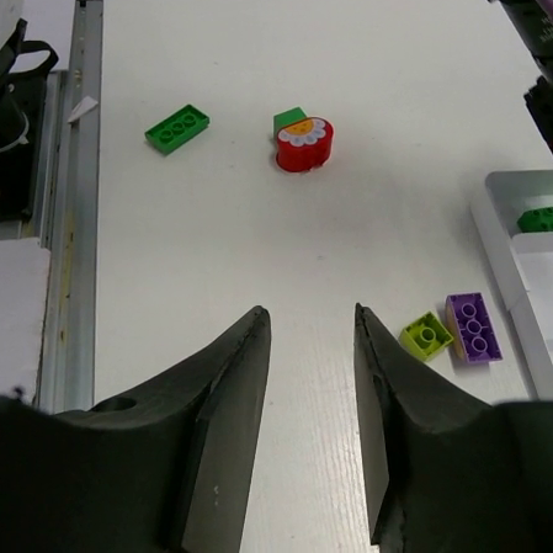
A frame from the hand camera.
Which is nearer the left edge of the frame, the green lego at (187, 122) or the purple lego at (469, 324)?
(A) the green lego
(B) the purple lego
(A) the green lego

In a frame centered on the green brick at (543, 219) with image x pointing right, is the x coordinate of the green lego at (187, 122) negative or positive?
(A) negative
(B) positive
(A) negative

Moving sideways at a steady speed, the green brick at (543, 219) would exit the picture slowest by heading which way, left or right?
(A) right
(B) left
(B) left

